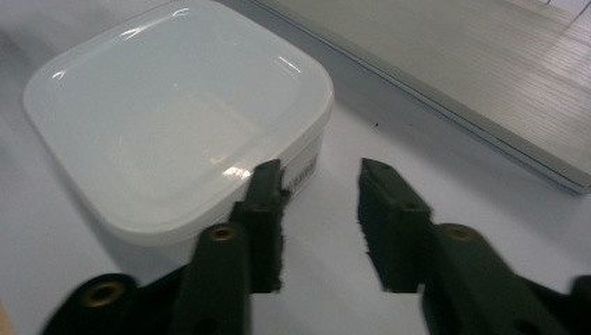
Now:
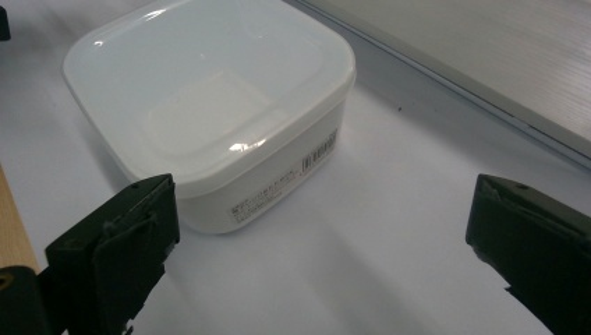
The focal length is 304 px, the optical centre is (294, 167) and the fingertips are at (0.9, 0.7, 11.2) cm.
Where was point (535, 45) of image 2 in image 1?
[501, 59]
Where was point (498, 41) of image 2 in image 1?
[467, 55]
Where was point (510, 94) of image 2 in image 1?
[480, 109]
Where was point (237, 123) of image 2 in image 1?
[224, 154]
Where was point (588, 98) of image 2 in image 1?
[549, 112]
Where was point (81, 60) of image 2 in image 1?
[44, 96]
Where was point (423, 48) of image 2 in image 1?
[397, 63]
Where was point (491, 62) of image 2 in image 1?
[461, 77]
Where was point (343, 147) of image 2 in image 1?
[323, 165]
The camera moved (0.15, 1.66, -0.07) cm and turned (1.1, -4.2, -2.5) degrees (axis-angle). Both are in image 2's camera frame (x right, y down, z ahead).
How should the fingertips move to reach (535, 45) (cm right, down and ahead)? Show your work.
Same point in image 1: (501, 59)
Lens distortion: small
Corrected for the turn = (501, 59) rotated by (-1.1, 4.2, 2.5) degrees = (539, 70)
Disparity in y = 70 - 45 = 25 px
Pixels from centre = 70 - 167 = -97 px
Depth = (focal length * move down - pixels from centre * move ahead) / disparity = (304 * 1.66 - (-97) * (-0.07)) / 25 = (504.64 - 6.79) / 25 = 497.85 / 25 = 19.9 cm
Right of the camera ≈ 15.9 cm
Down from the camera ≈ -8.1 cm
Offset = (right, down, depth) - fingertips = (15.9, -8.1, 19.9) - (0.9, 0.7, 11.2) = (15.0, -8.8, 8.7) cm
Would closing now pinch that exact spot? no
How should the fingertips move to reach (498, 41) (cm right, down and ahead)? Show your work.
Same point in image 1: (467, 55)
Lens distortion: small
Corrected for the turn = (467, 55) rotated by (-1.1, 4.2, 2.5) degrees = (501, 65)
Disparity in y = 65 - 41 = 24 px
Pixels from centre = 65 - 167 = -102 px
Depth = (focal length * move down - pixels from centre * move ahead) / disparity = (304 * 1.66 - (-102) * (-0.07)) / 24 = (504.64 - 7.14) / 24 = 497.5 / 24 = 20.7 cm
Right of the camera ≈ 14.0 cm
Down from the camera ≈ -8.7 cm
Offset = (right, down, depth) - fingertips = (14.0, -8.7, 20.7) - (0.9, 0.7, 11.2) = (13.1, -9.4, 9.5) cm
Would closing now pinch that exact spot? no
